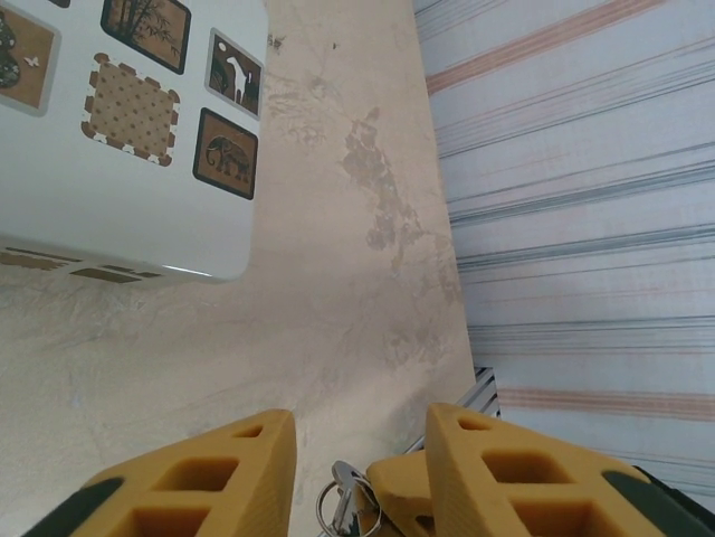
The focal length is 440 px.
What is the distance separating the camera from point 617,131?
57.2 centimetres

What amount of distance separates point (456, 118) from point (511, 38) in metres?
0.132

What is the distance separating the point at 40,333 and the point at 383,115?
1.405 feet

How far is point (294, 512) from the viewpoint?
1.140 ft

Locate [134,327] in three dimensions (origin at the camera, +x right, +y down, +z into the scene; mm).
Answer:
(-134, 38, 265)

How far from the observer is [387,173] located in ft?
1.722

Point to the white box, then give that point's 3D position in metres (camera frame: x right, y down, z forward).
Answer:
[101,213], at (-0.103, -0.021, 0.177)

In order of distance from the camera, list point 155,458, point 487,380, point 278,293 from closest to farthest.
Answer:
point 155,458 < point 278,293 < point 487,380

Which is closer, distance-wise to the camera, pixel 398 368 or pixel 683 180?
pixel 398 368

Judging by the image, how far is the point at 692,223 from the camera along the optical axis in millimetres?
540

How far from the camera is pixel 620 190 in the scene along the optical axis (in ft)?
1.901

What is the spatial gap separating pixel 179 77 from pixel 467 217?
564 mm

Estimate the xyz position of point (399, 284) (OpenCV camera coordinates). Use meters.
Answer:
(0.055, 0.023, 0.517)

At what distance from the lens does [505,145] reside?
0.657m

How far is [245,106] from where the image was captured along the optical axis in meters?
0.244

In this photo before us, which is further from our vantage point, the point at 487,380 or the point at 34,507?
the point at 487,380

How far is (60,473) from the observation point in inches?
8.87

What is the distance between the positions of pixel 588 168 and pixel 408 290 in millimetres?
313
